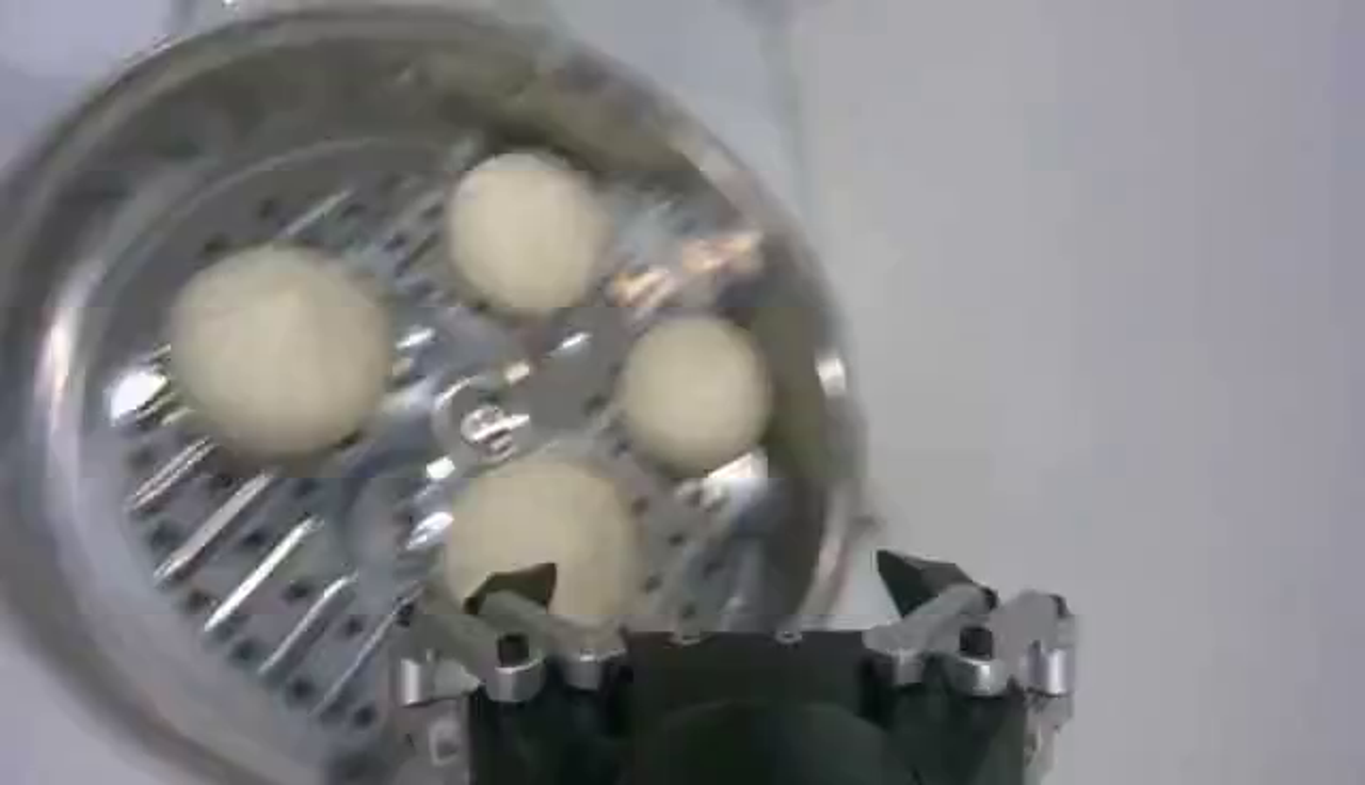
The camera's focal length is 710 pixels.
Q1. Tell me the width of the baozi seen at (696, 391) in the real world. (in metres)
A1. 0.072 m

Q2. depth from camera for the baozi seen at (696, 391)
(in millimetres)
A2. 327 mm

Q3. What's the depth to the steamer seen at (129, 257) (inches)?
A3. 10.0 in

